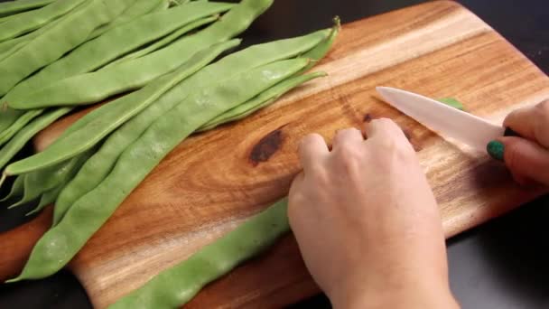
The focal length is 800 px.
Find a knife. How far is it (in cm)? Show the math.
Location: (444, 117)
Opposite edges: (376, 88), (515, 135)
Size in the image = √((515 - 376)² + (135 - 88)²) = 147 px
Real size ≈ 9.3 cm
Distance = focal length · real size / size in the image = 800 · 9.3 / 147 = 50.6 cm
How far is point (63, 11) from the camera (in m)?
0.583
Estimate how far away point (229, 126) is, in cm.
53.5
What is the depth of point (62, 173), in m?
0.500
